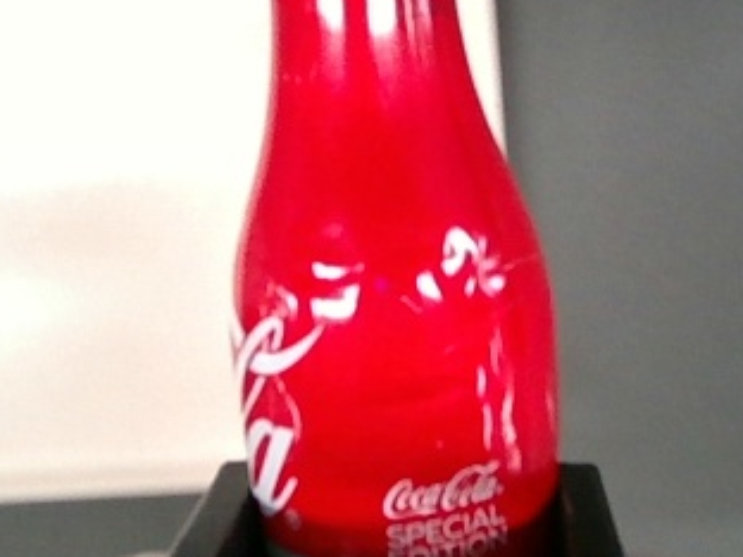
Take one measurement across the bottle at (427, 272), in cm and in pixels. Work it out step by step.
Real size ≈ 4.5 cm
Edges: (237, 282), (544, 267)
Size in the image = √((544 - 237)² + (282 - 267)²) = 307 px
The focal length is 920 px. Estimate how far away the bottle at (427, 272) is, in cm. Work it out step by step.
Depth = focal length · real size / size in the image = 920 · 4.5 / 307 = 13.5 cm
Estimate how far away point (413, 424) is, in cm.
12.5
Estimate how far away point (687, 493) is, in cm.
35.2
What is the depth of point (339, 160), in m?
0.12
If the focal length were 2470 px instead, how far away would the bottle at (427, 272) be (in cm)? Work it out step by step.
Depth = focal length · real size / size in the image = 2470 · 4.5 / 307 = 36.2 cm
